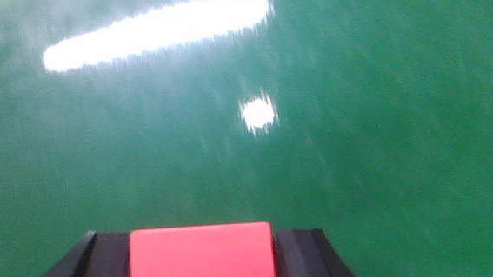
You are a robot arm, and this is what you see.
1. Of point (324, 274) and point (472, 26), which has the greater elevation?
Point (324, 274)
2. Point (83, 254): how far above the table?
1.9 inches
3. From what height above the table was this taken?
6.0 inches
